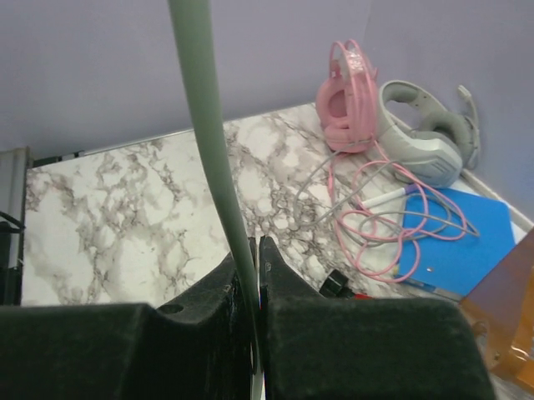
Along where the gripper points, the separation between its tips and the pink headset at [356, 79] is 357 millimetres.
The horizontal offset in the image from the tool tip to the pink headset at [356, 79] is 133 millimetres to the right.
